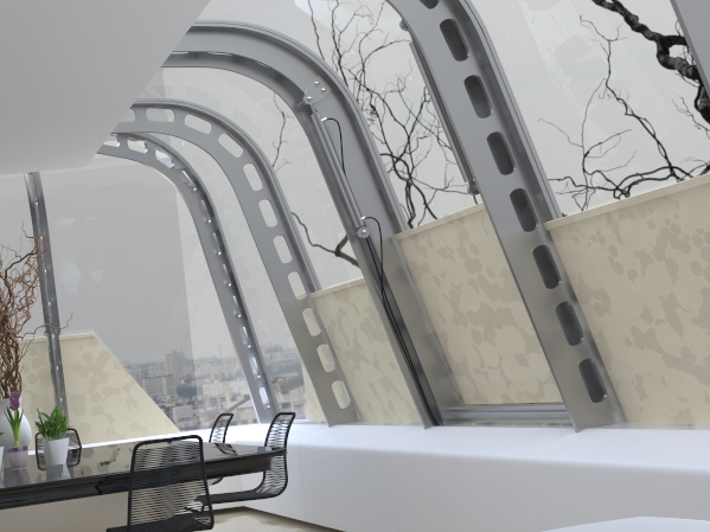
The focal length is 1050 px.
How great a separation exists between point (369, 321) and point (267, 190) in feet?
4.66

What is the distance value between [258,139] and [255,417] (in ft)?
10.2

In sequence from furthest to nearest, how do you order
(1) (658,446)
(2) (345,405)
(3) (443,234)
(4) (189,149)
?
(4) (189,149), (2) (345,405), (3) (443,234), (1) (658,446)

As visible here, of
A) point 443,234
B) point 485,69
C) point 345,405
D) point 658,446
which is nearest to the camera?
point 658,446

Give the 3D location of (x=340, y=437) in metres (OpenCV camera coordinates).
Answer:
(-0.10, 1.20, 7.36)

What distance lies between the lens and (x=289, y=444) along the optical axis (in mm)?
7986

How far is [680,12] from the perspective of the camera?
3.70 m

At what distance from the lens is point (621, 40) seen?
4.41m

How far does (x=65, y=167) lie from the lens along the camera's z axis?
25.9 ft

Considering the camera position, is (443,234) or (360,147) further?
(360,147)

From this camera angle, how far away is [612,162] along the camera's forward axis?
472 centimetres

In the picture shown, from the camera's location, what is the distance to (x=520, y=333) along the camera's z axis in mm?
5698

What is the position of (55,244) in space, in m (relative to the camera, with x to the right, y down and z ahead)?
(-2.66, -0.19, 9.17)

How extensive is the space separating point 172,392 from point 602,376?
528 centimetres

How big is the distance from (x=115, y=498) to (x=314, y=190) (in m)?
2.77

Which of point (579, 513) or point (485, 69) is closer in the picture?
point (579, 513)

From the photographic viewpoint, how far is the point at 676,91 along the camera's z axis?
14.0 feet

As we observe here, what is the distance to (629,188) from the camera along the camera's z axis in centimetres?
468

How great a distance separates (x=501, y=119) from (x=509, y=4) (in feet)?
1.86

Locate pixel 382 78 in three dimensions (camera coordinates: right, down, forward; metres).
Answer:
(0.15, -1.08, 6.07)

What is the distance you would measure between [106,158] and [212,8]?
3.27m

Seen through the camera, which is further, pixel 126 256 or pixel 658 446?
pixel 126 256

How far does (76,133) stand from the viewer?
6.90 meters
